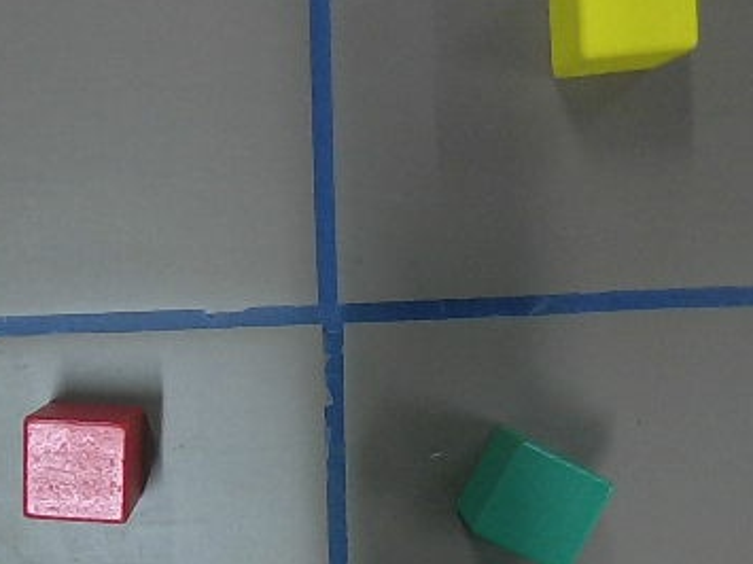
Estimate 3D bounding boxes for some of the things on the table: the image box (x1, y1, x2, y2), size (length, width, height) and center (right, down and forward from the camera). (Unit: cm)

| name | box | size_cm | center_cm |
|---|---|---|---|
| red block | [23, 401, 151, 524] | [5.3, 5.0, 6.2] | [-13.8, 8.1, 46.7] |

